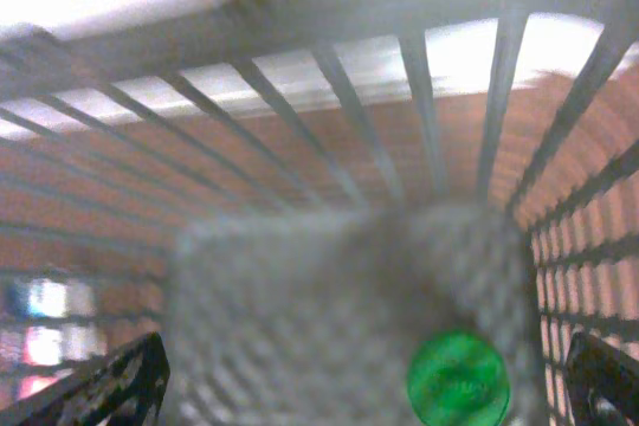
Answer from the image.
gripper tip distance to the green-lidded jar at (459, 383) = 24 cm
